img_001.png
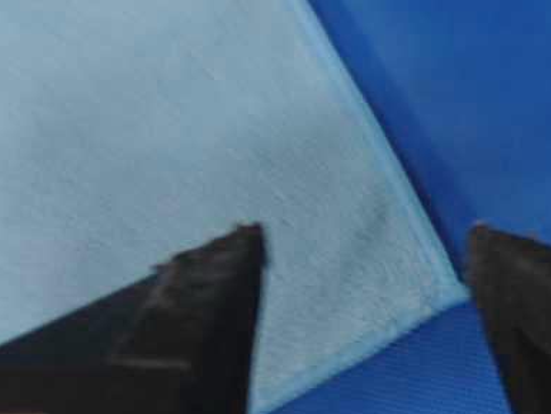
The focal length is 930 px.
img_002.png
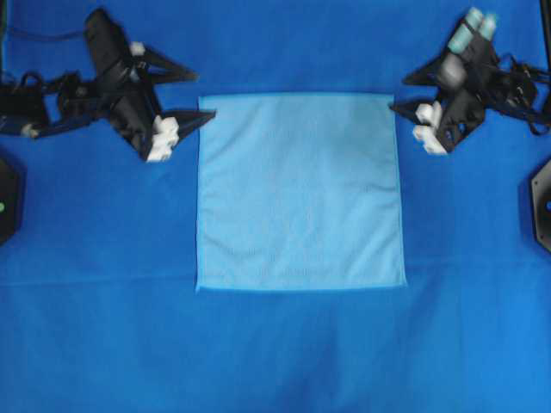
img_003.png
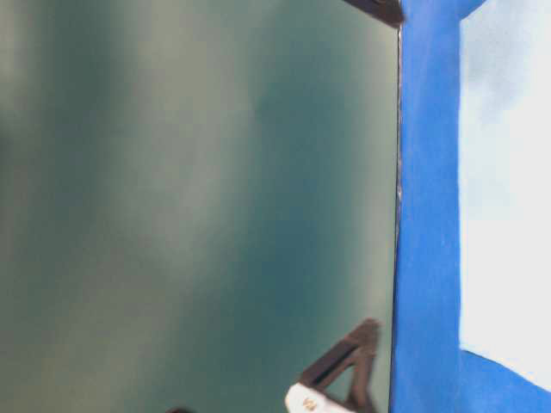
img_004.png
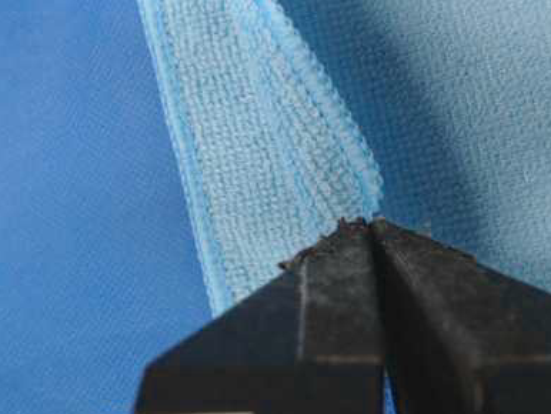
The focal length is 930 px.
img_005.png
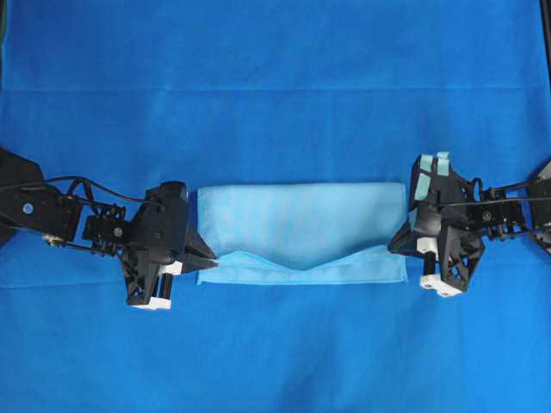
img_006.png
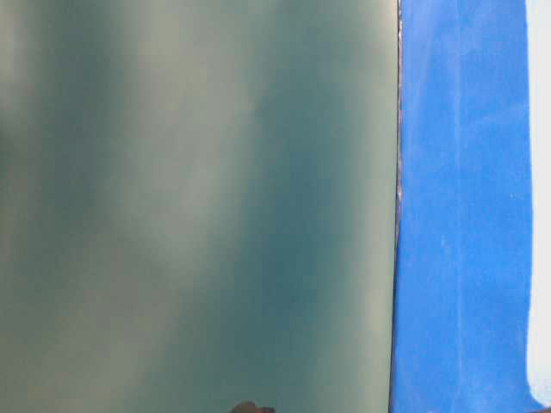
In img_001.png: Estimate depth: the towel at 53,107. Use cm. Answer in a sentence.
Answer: The range from the camera to the towel at 53,107 is 25.9 centimeters.
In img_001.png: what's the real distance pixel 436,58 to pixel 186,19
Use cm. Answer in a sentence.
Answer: In the real scene, pixel 436,58 and pixel 186,19 are separated by 7.2 centimeters, point to point.
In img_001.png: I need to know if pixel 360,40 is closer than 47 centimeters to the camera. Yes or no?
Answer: yes
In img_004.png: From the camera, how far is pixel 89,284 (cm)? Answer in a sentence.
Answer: From the lens, pixel 89,284 is about 21.8 centimeters away.
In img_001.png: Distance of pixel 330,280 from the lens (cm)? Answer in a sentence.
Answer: Seen from the camera, pixel 330,280 lies at a depth of 24.4 centimeters.
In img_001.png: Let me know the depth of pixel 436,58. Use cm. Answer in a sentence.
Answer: The z-distance from the camera to pixel 436,58 is 26.1 centimeters.
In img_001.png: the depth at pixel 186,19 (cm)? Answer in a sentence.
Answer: The depth at pixel 186,19 is 26.6 centimeters.
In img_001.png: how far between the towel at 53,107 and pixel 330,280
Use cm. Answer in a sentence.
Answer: The estimated distance from pixel 330,280 to the towel at 53,107 is 9.1 centimeters.
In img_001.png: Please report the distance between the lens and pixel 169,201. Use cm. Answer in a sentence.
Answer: The distance from the camera to pixel 169,201 is 25.1 centimeters.
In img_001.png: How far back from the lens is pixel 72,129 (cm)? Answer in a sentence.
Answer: The photo places pixel 72,129 at a depth of 25.7 centimeters.
